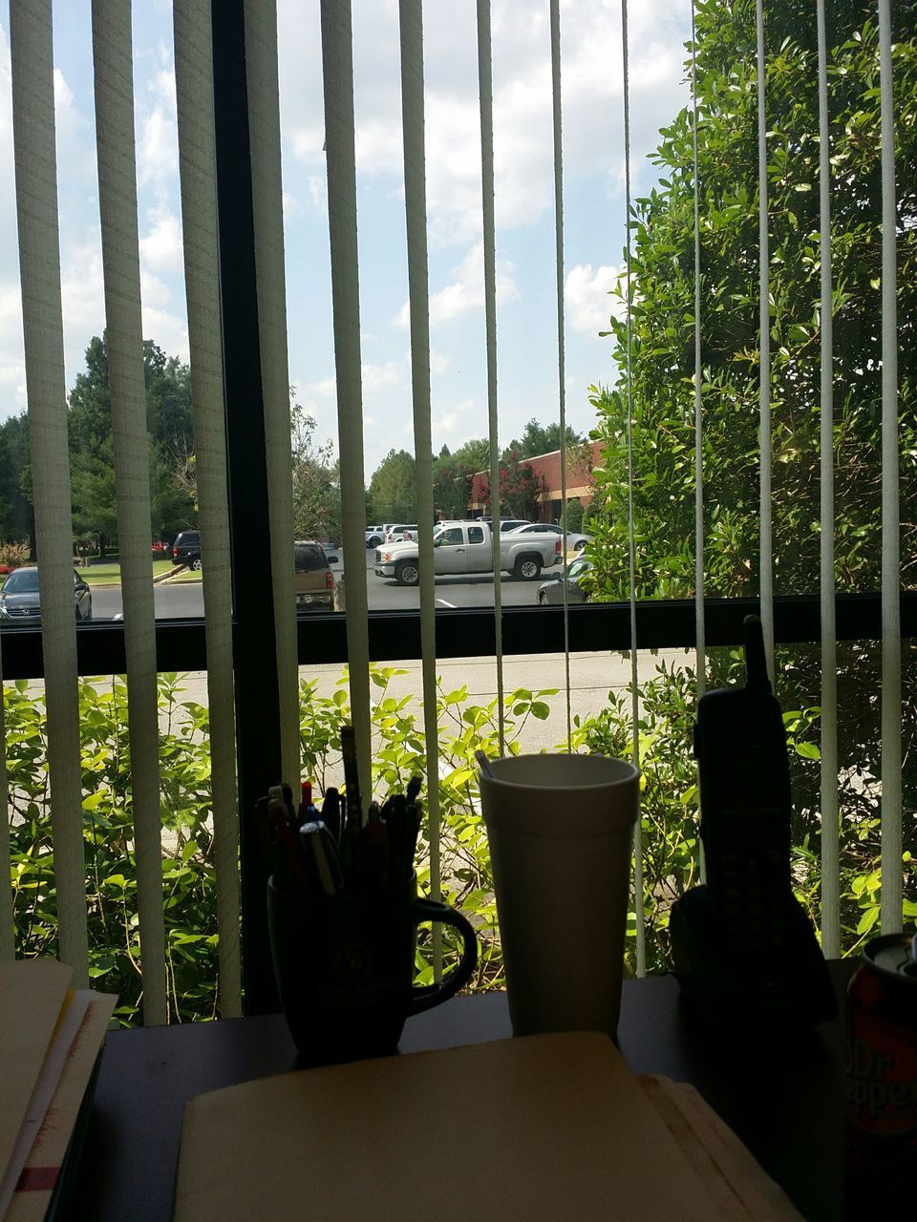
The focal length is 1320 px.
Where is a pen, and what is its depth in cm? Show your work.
Location: (287, 847)
Endpoints: (273, 798), (300, 890)
Size in pixels = sqrt((300 - 273)**2 + (890 - 798)**2) = 96 px
True size ~ 5.4 cm
Distance = focal length * true size / size in pixels = 1320 * 5.4 / 96 = 74.3 cm
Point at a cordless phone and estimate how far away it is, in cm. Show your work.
Location: (746, 865)
Endpoints: (746, 620), (757, 1023)
Size in pixels = sqrt((757 - 746)**2 + (1023 - 620)**2) = 403 px
True size ~ 24.4 cm
Distance = focal length * true size / size in pixels = 1320 * 24.4 / 403 = 79.9 cm
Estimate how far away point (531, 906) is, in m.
0.75
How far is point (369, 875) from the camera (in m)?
0.75
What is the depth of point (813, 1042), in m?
0.79
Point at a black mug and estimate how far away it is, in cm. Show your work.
Location: (356, 967)
Endpoints: (280, 996), (468, 925)
Size in pixels = sqrt((468 - 280)**2 + (996 - 925)**2) = 201 px
True size ~ 11.3 cm
Distance = focal length * true size / size in pixels = 1320 * 11.3 / 201 = 74.2 cm
